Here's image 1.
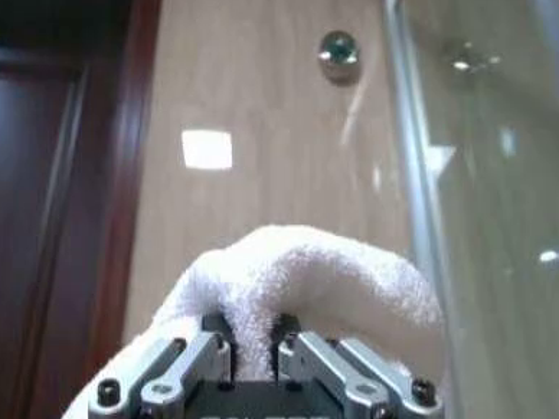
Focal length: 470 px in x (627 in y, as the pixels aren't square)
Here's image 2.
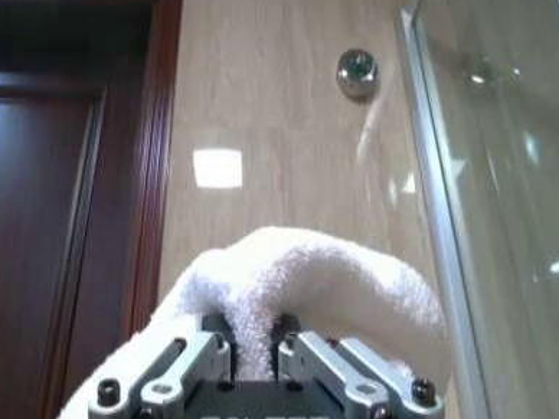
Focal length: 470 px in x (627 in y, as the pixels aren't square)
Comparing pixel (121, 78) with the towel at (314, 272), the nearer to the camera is the towel at (314, 272).
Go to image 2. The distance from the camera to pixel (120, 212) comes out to 103.8 cm.
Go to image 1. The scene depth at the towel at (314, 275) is 21.1 cm.
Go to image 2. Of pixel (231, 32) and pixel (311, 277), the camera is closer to pixel (311, 277).
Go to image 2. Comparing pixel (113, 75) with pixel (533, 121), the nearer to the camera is pixel (533, 121).
